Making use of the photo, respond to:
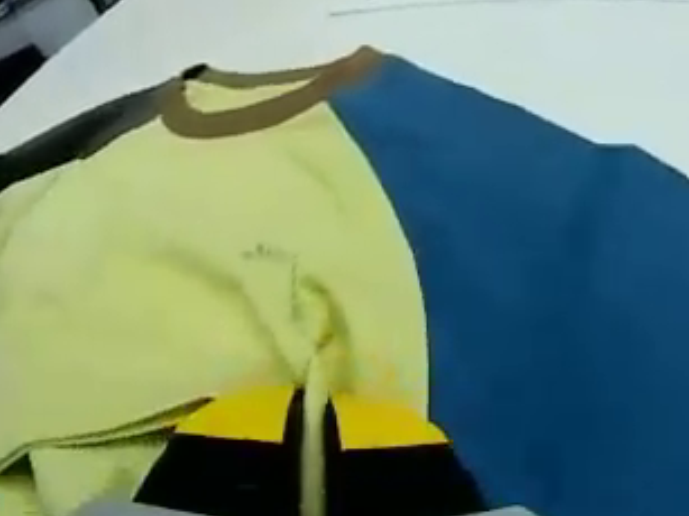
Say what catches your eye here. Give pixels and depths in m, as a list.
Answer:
- blue panel (634, 333): 0.109 m

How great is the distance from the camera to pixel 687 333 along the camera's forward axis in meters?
0.102

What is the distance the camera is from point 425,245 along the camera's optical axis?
15.1 centimetres

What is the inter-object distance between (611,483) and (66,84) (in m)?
0.527

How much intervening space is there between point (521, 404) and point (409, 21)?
230 mm

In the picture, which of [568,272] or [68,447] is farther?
[568,272]

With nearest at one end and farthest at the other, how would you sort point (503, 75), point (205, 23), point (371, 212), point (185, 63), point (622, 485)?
point (622, 485) < point (371, 212) < point (503, 75) < point (185, 63) < point (205, 23)

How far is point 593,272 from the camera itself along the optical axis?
125 millimetres

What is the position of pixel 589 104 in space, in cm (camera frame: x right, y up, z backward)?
(10.3, 5.9, -17.0)

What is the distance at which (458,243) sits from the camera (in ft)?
0.484

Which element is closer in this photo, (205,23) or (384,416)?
(384,416)

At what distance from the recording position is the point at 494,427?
0.109 m

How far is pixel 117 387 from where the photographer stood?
0.393 feet

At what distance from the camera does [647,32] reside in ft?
0.611

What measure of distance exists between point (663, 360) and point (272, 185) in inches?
6.10

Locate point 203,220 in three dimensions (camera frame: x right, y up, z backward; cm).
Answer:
(-5.6, 1.4, -18.1)

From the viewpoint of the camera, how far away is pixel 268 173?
0.196 metres

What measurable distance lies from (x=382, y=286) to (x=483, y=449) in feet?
0.197
